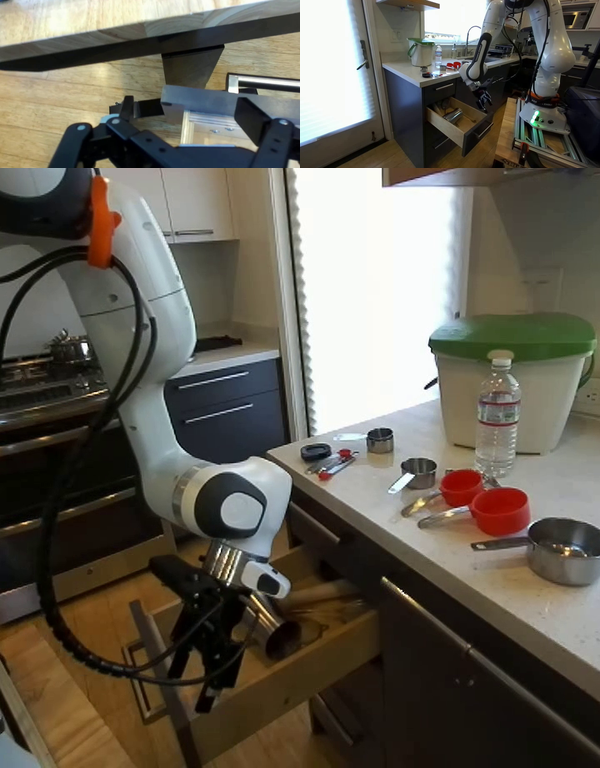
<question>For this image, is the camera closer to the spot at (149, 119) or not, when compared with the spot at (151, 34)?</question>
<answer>No.</answer>
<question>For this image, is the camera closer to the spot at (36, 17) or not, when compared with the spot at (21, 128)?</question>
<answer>Yes.</answer>
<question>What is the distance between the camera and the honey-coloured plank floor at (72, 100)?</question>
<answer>996 mm from the camera.</answer>
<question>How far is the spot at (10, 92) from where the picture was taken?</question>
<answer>About 1060 mm.</answer>
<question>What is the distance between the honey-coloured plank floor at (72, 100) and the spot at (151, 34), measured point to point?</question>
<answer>~894 mm</answer>
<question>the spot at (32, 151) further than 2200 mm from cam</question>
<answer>No.</answer>
